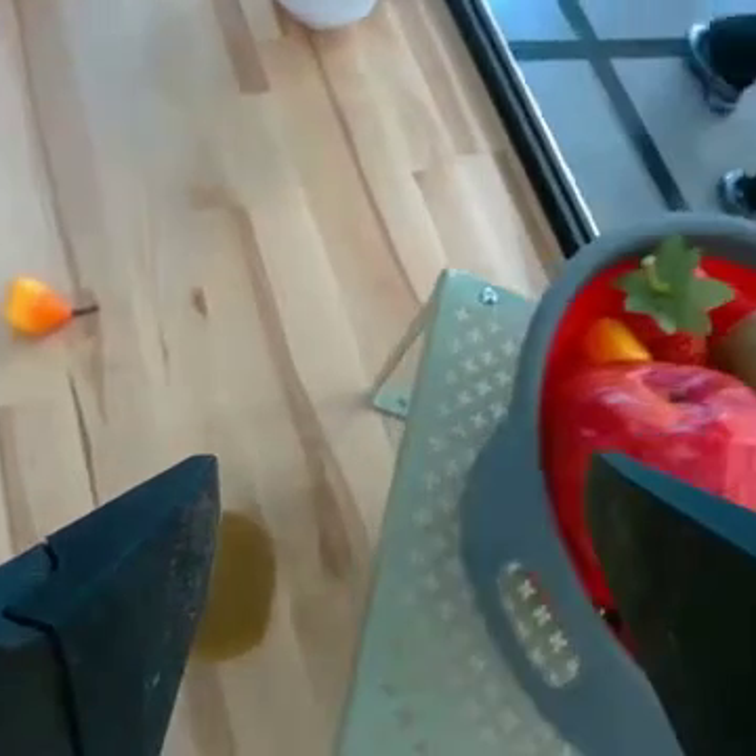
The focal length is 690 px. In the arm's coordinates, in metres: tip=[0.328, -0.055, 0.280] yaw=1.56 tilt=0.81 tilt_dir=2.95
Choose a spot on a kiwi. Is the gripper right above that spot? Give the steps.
Kiwi: at (236, 582)
Where the gripper would land: (271, 629)
Offset right in the image ≈ -0.021 m
Offset up in the image ≈ 0.020 m
Image right, in the arm's axes = (cos(yaw), sin(yaw)) = (cos(1.56), sin(1.56)) = (0.011, 1.000)
Image up, in the arm's axes = (-sin(yaw), cos(yaw)) = (-1.000, 0.011)
Move = offset right × image right + offset up × image up = -0.021 × (0.011, 1.000) + 0.020 × (-1.000, 0.011) = (-0.020, -0.021) m
New position = tip + move = (0.328, -0.055) + (-0.020, -0.021) = (0.308, -0.076) m
Length of the move = √((-0.020)² + (-0.021)²) = 0.029 m
Lined up (within 0.02 m)? 0.029 ≥ 0.02, so no
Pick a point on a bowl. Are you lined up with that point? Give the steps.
Bowl: at (736, 421)
Where the gripper would land: (271, 629)
Offset right in the image ≈ 0.108 m
Offset up in the image ≈ 0.039 m
Image right, in the arm's axes = (cos(yaw), sin(yaw)) = (cos(1.56), sin(1.56)) = (0.011, 1.000)
Image up, in the arm's axes = (-sin(yaw), cos(yaw)) = (-1.000, 0.011)
Move = offset right × image right + offset up × image up = 0.108 × (0.011, 1.000) + 0.039 × (-1.000, 0.011) = (-0.038, 0.108) m
New position = tip + move = (0.328, -0.055) + (-0.038, 0.108) = (0.290, 0.053) m
Length of the move = √((-0.038)² + 0.108²) = 0.114 m
Lined up (within 0.02 m)? 0.114 ≥ 0.02, so no
